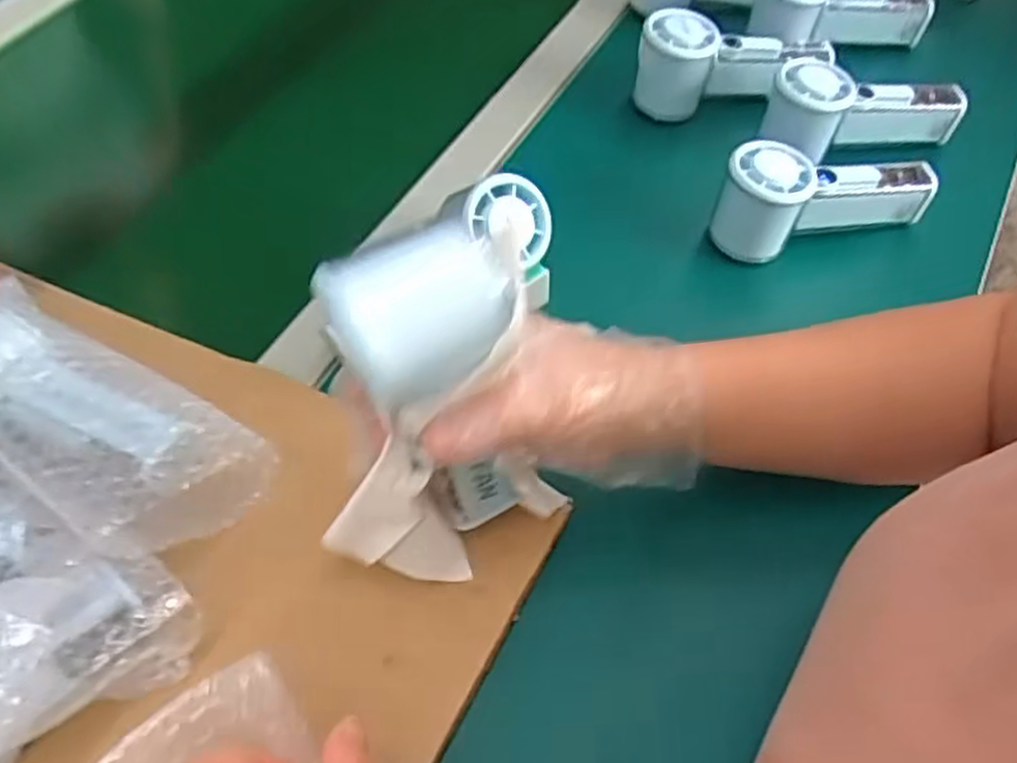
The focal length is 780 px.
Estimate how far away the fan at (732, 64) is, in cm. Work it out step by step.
Opposite edges: (649, 16), (832, 62)
Real size ~ 14.6 cm
Size in the image = sqrt((832 - 649)**2 + (62 - 16)**2) = 189 px
Depth = focal length * real size / size in the image = 780 * 14.6 / 189 = 60.3 cm
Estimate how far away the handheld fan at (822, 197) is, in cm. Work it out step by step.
Opposite edges: (720, 189), (922, 217)
Real size ~ 13.9 cm
Size in the image = sqrt((922 - 720)**2 + (217 - 189)**2) = 204 px
Depth = focal length * real size / size in the image = 780 * 13.9 / 204 = 53.1 cm
